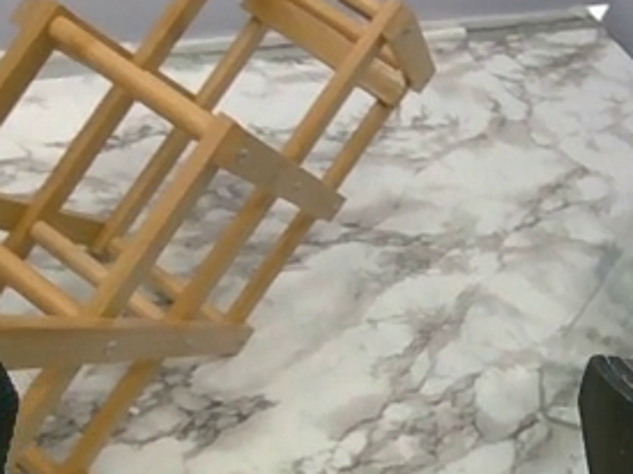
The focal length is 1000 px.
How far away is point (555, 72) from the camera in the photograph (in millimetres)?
986

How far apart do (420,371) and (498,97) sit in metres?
0.344

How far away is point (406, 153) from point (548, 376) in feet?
0.764

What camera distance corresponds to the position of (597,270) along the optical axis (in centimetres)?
80.7

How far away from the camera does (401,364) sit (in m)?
0.687

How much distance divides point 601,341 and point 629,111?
31.6cm

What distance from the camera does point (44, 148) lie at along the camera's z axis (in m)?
0.735

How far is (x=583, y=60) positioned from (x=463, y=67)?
15.0 centimetres

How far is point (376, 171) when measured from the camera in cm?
81.8

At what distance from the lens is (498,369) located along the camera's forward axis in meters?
0.707

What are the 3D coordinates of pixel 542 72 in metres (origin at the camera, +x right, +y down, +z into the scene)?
(0.223, -0.162, 0.979)

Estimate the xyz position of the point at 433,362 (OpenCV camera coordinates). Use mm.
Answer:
(83, 88, 696)

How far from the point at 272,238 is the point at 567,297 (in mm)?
236

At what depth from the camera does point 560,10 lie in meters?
1.076

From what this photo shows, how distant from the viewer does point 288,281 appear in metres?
0.712

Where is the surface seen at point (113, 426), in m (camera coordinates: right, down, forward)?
(-0.112, 0.106, 0.558)

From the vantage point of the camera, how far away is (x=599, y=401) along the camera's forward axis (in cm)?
13.9

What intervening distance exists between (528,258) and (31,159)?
1.272ft
